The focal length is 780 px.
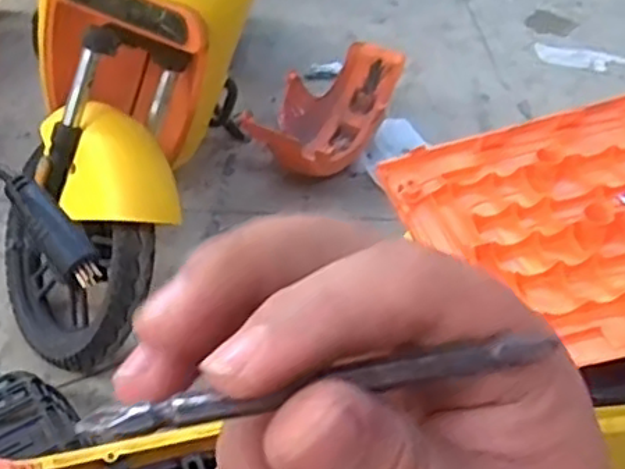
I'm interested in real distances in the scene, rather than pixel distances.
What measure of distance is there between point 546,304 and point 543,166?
5.69 inches

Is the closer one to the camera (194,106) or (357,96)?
(194,106)

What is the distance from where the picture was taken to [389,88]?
5.870 feet

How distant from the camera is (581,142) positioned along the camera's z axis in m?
0.72

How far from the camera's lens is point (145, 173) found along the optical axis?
3.621ft

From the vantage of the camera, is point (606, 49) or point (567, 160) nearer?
point (567, 160)

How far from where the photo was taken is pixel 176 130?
4.117 ft

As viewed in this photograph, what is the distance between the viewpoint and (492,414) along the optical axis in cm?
17.1

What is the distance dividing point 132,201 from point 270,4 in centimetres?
130.9

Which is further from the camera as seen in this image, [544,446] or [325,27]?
[325,27]

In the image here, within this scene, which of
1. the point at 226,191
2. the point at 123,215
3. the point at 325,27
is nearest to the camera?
the point at 123,215

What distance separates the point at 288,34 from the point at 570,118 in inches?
58.44

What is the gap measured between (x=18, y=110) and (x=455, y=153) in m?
1.31

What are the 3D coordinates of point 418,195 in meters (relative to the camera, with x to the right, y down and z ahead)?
(0.088, -0.032, 0.659)

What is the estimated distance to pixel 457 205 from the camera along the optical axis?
2.145ft

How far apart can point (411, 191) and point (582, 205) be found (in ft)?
0.45

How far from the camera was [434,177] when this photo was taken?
26.49 inches

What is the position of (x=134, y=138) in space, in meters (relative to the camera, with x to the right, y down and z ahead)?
(-0.257, -0.138, 1.109)

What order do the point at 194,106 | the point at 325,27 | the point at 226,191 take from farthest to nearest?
the point at 325,27, the point at 226,191, the point at 194,106

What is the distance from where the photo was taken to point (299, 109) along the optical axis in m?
1.73

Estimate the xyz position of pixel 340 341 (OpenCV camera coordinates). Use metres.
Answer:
(0.005, 0.020, 0.147)

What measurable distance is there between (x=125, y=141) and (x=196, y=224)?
44.8 cm

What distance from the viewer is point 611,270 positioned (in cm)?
60.1
